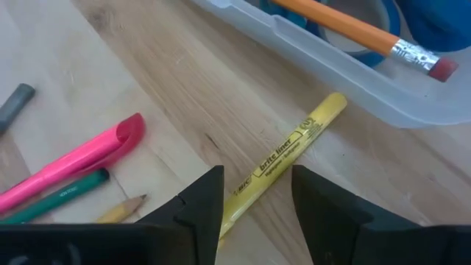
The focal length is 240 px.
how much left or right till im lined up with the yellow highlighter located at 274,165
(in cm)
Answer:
right 0.7
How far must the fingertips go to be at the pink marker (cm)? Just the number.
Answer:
8.5
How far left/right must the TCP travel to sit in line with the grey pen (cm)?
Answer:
left 15.2
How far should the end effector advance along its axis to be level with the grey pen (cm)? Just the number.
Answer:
6.1
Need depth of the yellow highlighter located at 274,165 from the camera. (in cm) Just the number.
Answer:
10.8
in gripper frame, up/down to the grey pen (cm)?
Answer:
up 2.6
